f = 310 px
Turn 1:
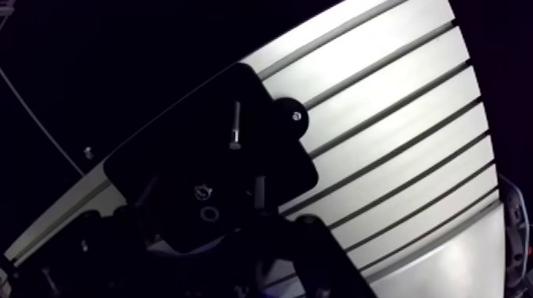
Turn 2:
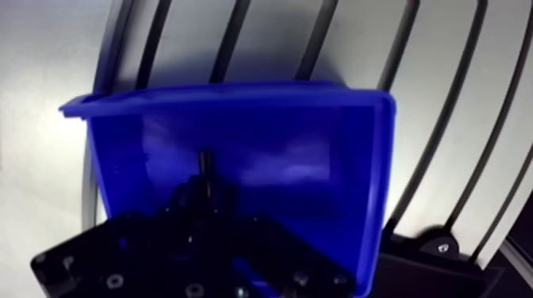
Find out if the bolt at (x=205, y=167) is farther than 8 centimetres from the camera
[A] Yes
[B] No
A
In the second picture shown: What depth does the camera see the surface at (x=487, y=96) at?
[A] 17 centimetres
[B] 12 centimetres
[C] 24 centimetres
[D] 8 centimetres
A
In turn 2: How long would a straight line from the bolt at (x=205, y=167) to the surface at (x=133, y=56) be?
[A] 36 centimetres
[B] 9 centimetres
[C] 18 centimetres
B
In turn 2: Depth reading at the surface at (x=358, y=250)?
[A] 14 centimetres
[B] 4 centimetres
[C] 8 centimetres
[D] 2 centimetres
A
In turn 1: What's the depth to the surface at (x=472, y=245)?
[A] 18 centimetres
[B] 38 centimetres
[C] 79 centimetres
B
